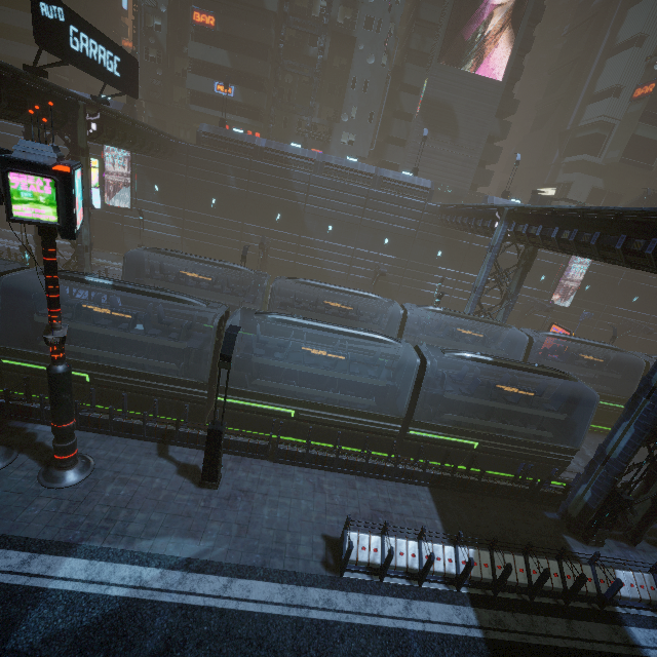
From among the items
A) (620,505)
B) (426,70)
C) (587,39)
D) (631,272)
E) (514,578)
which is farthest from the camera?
(587,39)

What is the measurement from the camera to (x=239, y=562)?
930 centimetres

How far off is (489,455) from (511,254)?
27.9m

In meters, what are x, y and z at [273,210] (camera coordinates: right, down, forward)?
(-5.66, -12.11, 33.84)

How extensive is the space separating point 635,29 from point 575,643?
71.3 metres

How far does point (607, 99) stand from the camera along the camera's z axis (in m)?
47.9

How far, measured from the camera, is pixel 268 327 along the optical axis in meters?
19.6

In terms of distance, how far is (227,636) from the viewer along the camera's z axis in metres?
7.73

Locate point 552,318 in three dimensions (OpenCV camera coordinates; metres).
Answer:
(26.29, -1.14, 38.50)

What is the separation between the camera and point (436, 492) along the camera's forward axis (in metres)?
13.4

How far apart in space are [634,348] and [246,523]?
165ft

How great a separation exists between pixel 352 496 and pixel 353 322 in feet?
33.1

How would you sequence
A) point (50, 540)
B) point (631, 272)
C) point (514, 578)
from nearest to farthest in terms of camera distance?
point (50, 540) → point (514, 578) → point (631, 272)

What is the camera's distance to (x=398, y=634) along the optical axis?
8523 millimetres

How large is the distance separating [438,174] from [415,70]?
12.8 meters

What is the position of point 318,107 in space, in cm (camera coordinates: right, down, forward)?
(-126, -2858, 4244)

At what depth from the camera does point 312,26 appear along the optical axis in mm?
37000

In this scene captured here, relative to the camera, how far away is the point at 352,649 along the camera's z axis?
8.04m

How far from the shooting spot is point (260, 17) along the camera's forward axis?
35.8 metres

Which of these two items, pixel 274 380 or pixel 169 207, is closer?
pixel 274 380

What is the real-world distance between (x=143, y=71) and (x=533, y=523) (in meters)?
54.3

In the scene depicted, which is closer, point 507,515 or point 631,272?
point 507,515

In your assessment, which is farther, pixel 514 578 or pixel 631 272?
pixel 631 272
